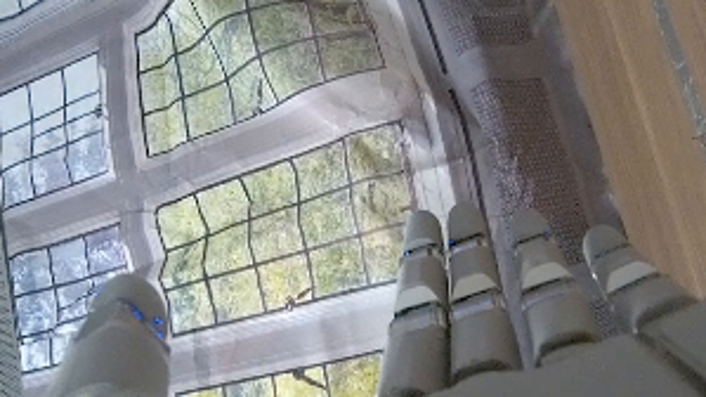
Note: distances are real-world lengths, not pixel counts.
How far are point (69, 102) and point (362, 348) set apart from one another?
0.55 metres

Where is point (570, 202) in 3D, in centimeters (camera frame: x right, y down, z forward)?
(24.5, 0.5, 57.0)

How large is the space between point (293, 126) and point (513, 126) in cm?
25.4

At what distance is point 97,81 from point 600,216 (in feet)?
2.26

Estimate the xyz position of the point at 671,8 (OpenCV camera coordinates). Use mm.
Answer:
(204, -110, 329)

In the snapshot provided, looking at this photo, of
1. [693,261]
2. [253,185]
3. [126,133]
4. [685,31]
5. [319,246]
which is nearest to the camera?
[685,31]

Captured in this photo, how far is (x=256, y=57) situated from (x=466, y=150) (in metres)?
0.27

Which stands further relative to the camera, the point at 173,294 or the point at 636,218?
the point at 173,294

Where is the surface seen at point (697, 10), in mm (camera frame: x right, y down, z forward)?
(199, -98, 296)

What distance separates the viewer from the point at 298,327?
0.61 metres

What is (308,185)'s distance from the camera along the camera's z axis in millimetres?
625

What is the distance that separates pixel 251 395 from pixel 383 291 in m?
0.20

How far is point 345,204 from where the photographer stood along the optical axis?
598 millimetres

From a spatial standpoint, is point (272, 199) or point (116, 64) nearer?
point (272, 199)

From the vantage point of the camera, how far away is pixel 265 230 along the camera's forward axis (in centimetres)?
64.0

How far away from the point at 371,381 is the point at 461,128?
0.28 m

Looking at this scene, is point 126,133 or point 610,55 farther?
point 126,133

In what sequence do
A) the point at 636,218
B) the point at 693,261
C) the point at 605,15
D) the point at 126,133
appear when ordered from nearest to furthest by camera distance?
the point at 693,261 < the point at 605,15 < the point at 636,218 < the point at 126,133

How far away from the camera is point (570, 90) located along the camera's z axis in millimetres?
617

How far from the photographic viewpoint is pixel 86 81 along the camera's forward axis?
797mm

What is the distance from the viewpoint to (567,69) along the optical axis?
2.045 feet

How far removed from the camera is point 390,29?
25.69 inches

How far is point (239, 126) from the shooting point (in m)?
0.68
